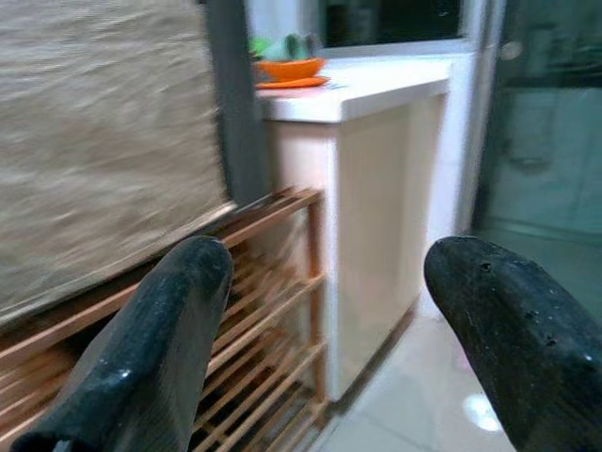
> depth of the orange bowl seen at (287, 69)
In inches, please.
35.7 in
> Distance of the surface at (41, 336) from the lens in inches?
14.1 in
> how about the surface at (91, 244), is it farther than 8 in from the camera
Yes or no?
yes
> what is distance of the surface at (152, 177) to the camera
In inches, please.
16.7 in
> The orange bowl seen at (287, 69) from the surface at (462, 193), distance in inches?
23.4 in
> Please determine whether the surface at (81, 267) is closer to the camera than the surface at (479, 19). Yes or no?
yes
